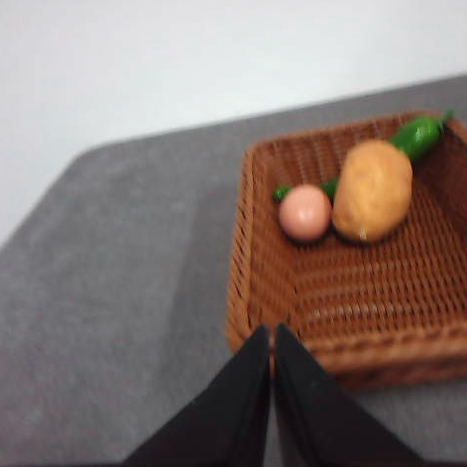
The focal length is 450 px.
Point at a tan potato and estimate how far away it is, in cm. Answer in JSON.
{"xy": [374, 194], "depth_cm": 31.9}
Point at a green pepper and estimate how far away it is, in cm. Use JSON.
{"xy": [421, 132], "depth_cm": 39.5}
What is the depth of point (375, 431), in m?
0.07
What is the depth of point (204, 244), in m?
0.42
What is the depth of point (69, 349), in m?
0.33
